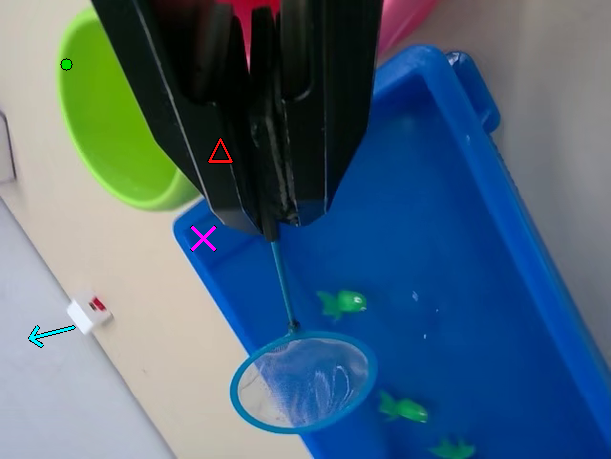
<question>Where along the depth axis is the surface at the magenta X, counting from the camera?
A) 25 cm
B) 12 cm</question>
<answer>A)</answer>
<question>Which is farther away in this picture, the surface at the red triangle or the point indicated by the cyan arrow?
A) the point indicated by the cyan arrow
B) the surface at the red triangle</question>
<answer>A)</answer>
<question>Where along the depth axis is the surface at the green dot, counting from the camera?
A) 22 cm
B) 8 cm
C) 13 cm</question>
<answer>A)</answer>
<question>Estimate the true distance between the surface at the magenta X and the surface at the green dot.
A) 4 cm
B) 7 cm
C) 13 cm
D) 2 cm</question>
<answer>C)</answer>
